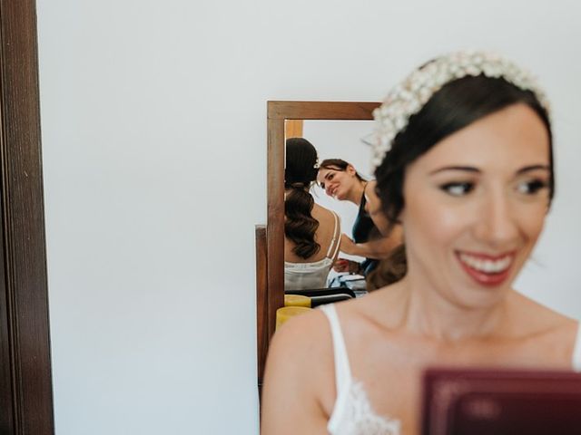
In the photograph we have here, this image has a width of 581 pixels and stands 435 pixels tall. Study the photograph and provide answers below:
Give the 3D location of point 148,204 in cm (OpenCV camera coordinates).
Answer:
(-33, -3, 139)

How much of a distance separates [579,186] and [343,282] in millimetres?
648

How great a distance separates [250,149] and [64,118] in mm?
431

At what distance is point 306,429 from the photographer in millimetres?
669

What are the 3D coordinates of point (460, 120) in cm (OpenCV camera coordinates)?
(17, -10, 59)

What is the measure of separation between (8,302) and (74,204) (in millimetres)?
276

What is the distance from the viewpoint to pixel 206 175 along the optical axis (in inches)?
54.6

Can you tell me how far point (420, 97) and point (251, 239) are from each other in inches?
32.7

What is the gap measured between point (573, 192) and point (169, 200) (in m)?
0.98

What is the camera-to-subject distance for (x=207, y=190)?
4.57 feet

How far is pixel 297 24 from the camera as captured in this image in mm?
1355

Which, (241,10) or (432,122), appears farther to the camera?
(241,10)

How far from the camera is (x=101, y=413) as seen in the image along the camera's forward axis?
145cm

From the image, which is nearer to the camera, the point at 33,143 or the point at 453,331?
the point at 453,331

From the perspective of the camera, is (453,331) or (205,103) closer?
(453,331)

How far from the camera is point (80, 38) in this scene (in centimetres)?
134

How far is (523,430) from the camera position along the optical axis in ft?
1.48

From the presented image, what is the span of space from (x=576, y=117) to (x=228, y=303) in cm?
95

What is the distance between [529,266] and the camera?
123cm

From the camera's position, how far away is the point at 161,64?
135 cm

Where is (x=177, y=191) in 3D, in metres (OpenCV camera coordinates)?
(-0.27, -0.06, 1.39)
